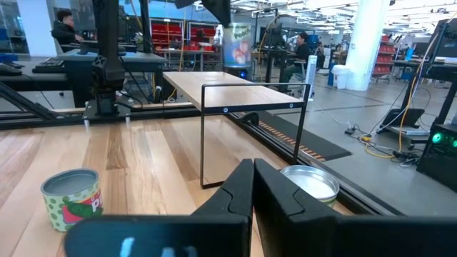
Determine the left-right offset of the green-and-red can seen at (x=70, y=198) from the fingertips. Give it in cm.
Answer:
left by 20.3cm
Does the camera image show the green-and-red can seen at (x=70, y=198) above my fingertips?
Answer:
no
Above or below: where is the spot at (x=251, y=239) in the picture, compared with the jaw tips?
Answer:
below
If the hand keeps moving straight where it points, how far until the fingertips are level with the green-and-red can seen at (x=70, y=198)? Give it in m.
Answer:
0.135m
